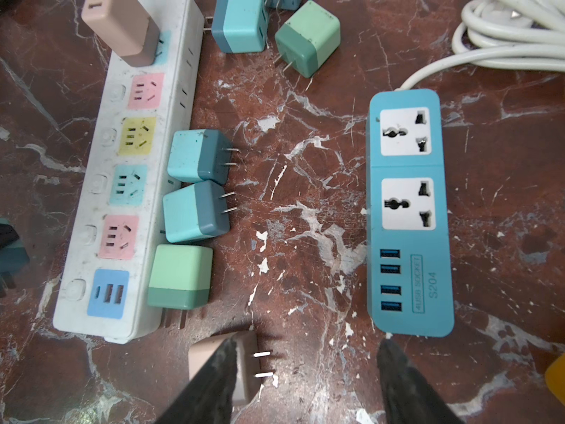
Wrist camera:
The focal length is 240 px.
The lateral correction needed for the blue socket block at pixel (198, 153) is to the left.
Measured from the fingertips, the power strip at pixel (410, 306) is 8.8 cm away.
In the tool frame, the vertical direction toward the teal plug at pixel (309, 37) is up.
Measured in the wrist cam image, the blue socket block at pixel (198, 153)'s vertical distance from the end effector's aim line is 4.0 cm up.
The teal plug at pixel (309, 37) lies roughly 22.1 cm from the fingertips.
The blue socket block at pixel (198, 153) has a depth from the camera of 20.4 cm.
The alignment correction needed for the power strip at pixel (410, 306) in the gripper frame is 6.6 cm right and 2.9 cm down.
